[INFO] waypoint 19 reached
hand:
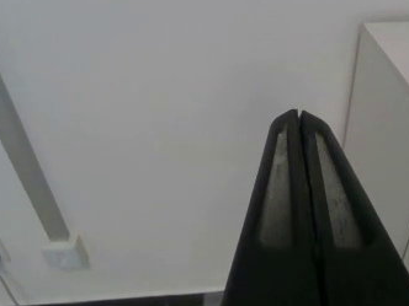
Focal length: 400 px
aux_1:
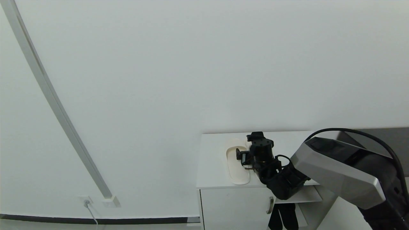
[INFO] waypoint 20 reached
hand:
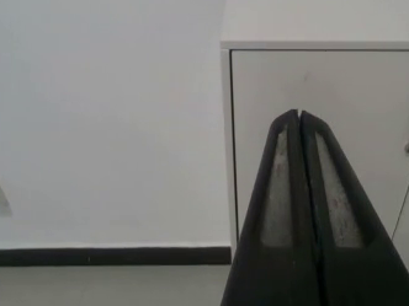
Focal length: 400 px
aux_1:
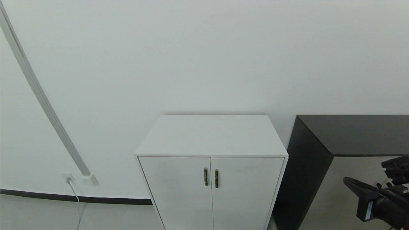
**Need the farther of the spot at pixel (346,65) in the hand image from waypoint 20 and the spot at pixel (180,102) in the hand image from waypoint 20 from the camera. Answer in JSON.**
{"estimate": "spot at pixel (180,102) in the hand image from waypoint 20"}

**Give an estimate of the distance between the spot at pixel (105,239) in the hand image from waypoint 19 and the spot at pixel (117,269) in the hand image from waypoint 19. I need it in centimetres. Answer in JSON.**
{"estimate_cm": 9.5}

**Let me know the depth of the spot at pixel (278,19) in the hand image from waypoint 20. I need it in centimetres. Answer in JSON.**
{"estimate_cm": 40.7}

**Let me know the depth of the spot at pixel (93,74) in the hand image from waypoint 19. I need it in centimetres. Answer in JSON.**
{"estimate_cm": 57.2}

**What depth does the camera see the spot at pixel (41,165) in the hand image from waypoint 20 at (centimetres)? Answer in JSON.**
{"estimate_cm": 82.7}

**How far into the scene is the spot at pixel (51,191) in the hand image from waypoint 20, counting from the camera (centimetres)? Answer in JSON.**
{"estimate_cm": 86.9}

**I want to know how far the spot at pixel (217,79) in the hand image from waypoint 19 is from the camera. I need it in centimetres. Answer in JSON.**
{"estimate_cm": 57.0}

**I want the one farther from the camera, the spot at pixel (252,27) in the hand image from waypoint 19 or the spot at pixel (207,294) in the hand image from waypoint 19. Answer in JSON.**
{"estimate": "spot at pixel (207,294) in the hand image from waypoint 19"}

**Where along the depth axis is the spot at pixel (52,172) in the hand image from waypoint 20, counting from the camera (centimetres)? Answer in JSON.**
{"estimate_cm": 83.7}

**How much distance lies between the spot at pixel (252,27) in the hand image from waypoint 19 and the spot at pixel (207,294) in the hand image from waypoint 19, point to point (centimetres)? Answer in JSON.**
{"estimate_cm": 60.3}

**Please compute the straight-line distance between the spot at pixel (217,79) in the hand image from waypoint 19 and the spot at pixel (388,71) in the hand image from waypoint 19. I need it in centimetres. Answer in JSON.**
{"estimate_cm": 23.5}

